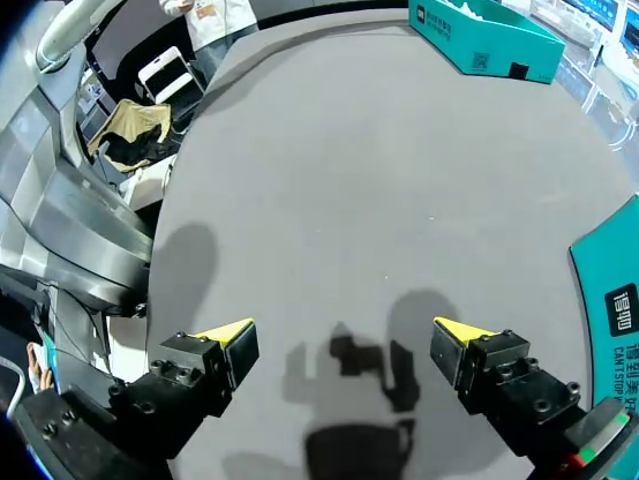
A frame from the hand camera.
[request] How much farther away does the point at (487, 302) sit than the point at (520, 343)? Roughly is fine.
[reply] 15 centimetres
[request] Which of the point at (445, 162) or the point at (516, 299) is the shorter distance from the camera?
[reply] the point at (516, 299)
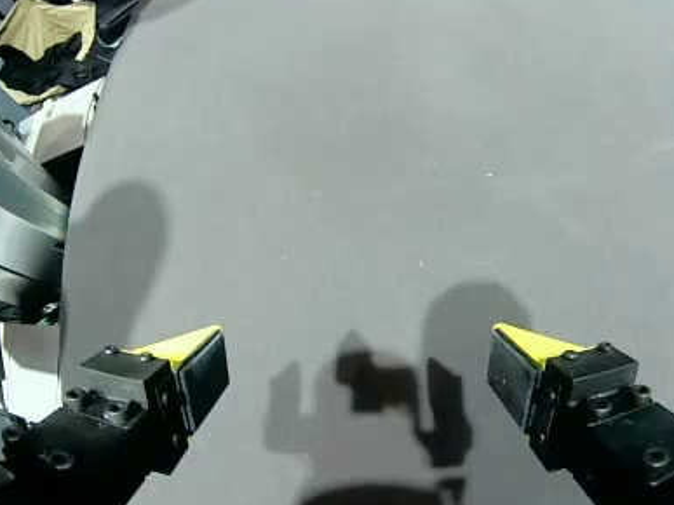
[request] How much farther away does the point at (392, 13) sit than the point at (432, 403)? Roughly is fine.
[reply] 10 centimetres
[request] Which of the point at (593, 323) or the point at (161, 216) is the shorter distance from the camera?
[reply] the point at (593, 323)
